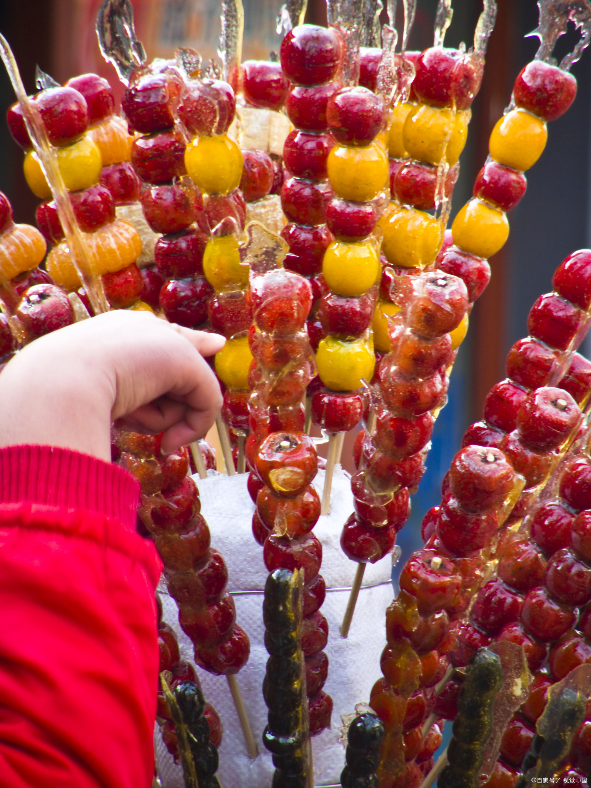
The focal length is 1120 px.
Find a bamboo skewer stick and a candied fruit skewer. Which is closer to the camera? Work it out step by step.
Bamboo skewer stick: at (242, 716), depth ≈ 50.2 cm
Candied fruit skewer: at (286, 444), depth ≈ 44.9 cm
Compare the depths: 44.9 < 50.2
Answer: candied fruit skewer
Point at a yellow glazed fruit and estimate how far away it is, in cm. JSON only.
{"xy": [69, 166], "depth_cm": 49.5}
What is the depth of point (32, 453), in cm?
39.1
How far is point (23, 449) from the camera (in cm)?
39.1
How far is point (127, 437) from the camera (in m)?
0.474
